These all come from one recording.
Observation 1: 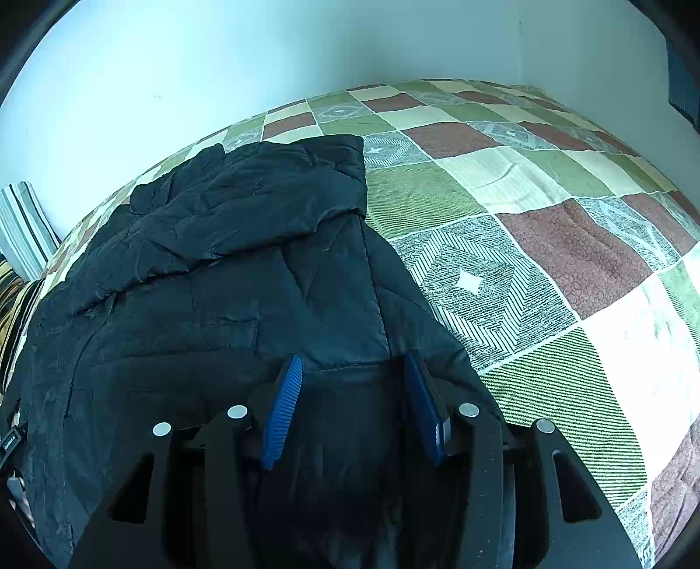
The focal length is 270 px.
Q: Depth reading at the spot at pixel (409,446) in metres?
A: 0.077
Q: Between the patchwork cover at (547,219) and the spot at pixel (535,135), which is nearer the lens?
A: patchwork cover at (547,219)
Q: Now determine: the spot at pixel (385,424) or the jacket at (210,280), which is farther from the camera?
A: jacket at (210,280)
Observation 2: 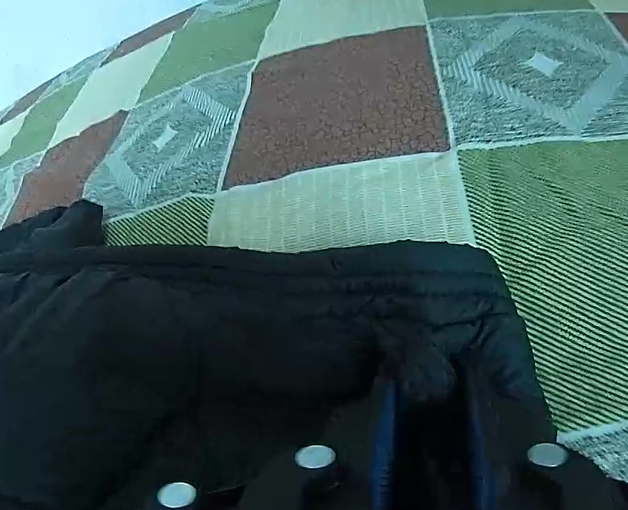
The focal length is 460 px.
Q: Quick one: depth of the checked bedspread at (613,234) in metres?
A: 0.106
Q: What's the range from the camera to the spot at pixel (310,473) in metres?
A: 0.072
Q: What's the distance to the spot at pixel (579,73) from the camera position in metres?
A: 0.148
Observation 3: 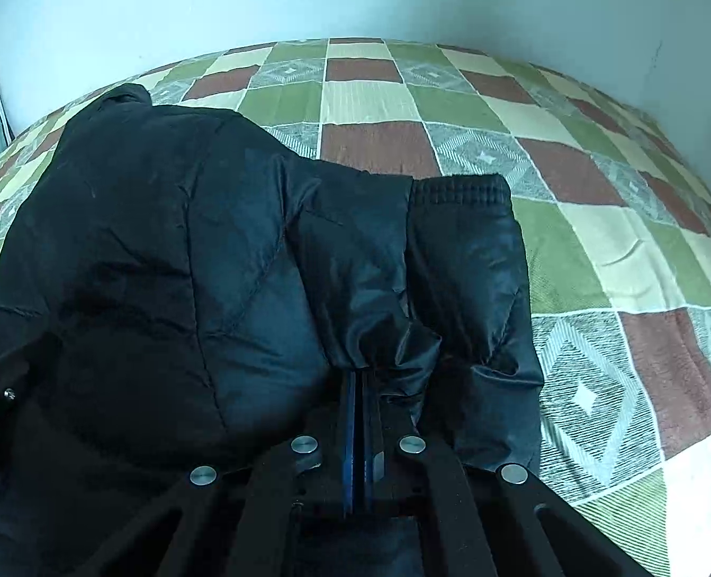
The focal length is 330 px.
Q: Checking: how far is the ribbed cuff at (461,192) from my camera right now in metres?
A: 0.132
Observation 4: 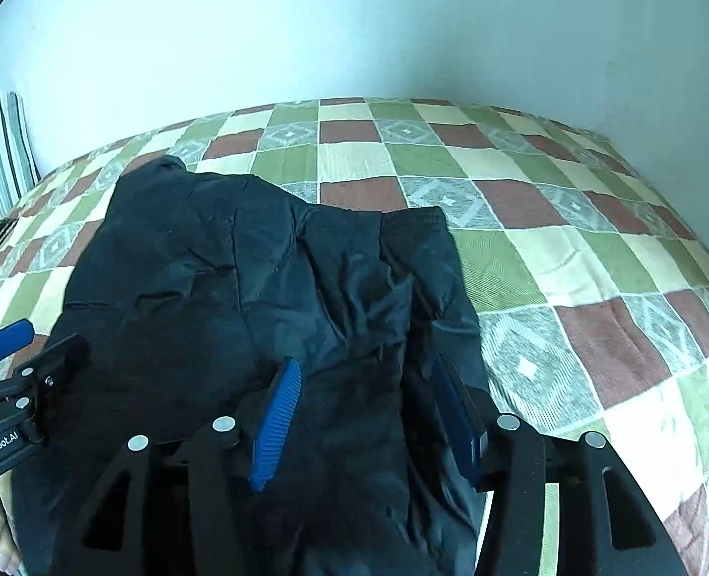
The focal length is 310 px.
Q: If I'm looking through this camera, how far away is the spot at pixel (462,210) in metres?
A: 0.274
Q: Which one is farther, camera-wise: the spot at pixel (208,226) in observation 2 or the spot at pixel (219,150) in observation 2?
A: spot at pixel (219,150) in observation 2
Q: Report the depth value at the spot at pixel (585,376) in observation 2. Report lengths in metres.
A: 0.089
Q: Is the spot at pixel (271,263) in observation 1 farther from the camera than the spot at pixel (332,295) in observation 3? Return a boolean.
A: True
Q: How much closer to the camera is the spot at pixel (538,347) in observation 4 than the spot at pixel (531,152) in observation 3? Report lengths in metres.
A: 0.051
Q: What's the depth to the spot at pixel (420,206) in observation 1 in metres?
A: 0.168
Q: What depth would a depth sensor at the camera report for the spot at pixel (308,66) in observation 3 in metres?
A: 0.331
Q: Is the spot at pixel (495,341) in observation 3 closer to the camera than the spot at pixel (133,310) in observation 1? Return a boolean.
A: True
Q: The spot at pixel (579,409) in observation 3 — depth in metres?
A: 0.111
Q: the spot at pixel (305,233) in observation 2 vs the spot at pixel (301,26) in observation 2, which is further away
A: spot at pixel (301,26) in observation 2
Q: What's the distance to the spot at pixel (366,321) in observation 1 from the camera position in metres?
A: 0.110
